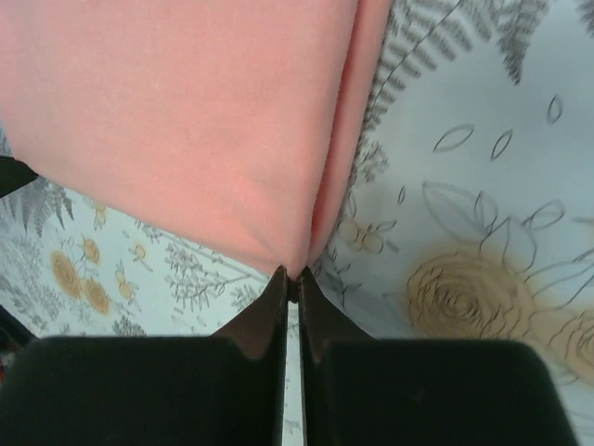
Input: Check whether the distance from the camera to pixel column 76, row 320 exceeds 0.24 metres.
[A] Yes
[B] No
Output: A
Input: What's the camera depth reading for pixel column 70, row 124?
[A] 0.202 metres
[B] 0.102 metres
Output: A
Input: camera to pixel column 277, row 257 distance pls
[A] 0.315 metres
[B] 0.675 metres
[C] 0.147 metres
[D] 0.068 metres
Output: C
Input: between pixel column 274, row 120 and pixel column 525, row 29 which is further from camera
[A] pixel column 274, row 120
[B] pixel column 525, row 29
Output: A
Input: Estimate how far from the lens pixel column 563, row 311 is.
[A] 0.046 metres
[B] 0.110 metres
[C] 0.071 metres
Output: B
